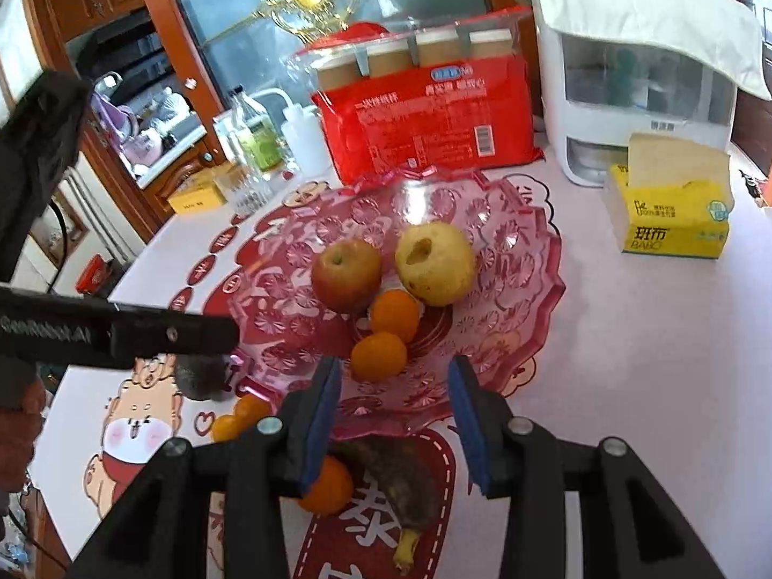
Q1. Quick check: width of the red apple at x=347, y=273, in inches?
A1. 2.5in

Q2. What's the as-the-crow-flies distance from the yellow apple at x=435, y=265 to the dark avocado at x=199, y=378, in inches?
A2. 9.2in

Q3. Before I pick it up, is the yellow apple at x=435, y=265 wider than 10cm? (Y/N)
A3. N

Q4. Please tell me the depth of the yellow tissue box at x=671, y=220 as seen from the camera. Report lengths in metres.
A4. 0.222m

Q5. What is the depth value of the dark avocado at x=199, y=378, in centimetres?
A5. 25.4cm

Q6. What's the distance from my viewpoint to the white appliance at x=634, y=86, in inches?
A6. 9.2in

